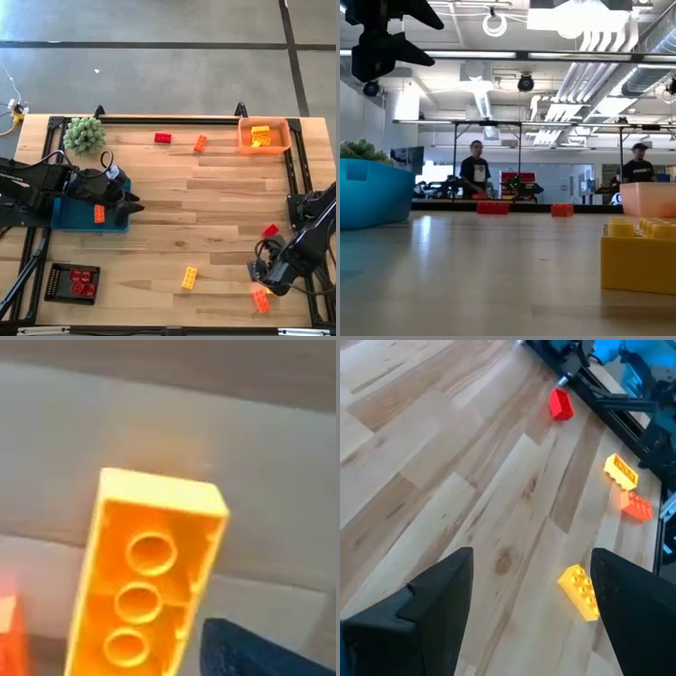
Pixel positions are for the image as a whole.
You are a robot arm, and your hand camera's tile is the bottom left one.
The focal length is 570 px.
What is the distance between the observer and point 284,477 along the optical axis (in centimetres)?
17.9

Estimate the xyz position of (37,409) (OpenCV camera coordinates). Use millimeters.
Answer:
(-37, -28, 160)

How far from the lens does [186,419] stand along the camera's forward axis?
167mm

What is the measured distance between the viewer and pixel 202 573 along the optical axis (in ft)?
0.51

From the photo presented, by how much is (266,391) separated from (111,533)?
0.06 m

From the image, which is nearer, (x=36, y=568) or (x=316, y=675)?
(x=316, y=675)

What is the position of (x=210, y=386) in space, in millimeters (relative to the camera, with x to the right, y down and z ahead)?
(11, -33, 164)

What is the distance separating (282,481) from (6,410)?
83mm

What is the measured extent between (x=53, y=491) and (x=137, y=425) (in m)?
0.03

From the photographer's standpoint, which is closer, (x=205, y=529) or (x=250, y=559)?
(x=205, y=529)

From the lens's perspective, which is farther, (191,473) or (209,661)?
(191,473)

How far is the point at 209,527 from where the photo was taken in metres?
0.15

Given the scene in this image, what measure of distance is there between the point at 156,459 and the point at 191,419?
0.048ft

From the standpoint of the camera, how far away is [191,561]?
6.10 inches

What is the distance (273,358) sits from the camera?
0.16m

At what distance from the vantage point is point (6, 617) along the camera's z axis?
17.0 centimetres

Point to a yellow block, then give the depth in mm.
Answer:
[142,585], 153 mm

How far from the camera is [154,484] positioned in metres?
0.16
